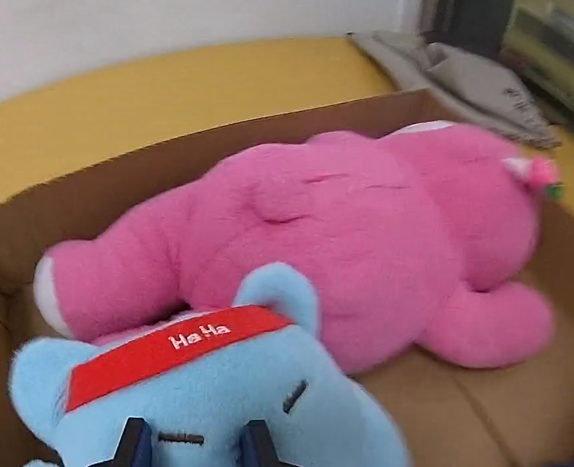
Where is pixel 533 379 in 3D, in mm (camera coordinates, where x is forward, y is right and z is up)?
(243, 184, -89)

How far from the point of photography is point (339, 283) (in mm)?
174

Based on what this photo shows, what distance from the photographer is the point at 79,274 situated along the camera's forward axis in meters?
0.18

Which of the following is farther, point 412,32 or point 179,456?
point 412,32

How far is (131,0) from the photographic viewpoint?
1.721 ft

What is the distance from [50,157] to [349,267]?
329mm

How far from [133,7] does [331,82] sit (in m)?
0.32

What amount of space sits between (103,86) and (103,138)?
0.16 metres

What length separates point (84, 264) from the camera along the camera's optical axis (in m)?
0.18

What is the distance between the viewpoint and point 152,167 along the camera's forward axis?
230mm

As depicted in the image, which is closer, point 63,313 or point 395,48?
point 63,313

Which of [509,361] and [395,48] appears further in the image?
[395,48]

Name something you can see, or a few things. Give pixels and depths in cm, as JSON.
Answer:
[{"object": "large pink plush", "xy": [359, 238], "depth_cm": 18.3}, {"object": "light blue plush toy", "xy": [213, 397], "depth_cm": 10.8}]

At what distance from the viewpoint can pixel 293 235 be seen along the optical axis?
7.05 inches

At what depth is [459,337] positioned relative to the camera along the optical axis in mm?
222

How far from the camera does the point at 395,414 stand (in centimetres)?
21.4

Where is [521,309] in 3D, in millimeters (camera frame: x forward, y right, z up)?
(239, 159, -40)

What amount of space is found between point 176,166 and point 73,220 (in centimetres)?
6.9
